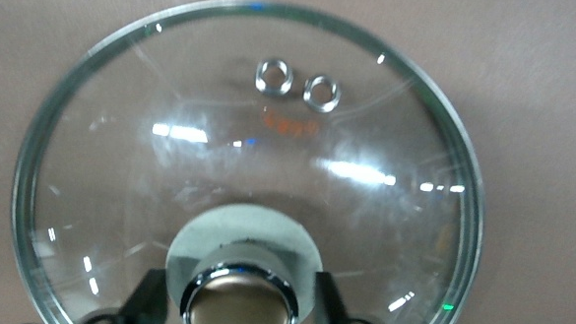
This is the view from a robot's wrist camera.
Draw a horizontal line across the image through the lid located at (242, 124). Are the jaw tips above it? No.
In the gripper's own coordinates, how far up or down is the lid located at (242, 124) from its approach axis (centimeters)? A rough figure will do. 8 centimeters up.
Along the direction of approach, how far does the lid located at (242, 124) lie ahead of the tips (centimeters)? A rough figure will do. 3 centimeters.
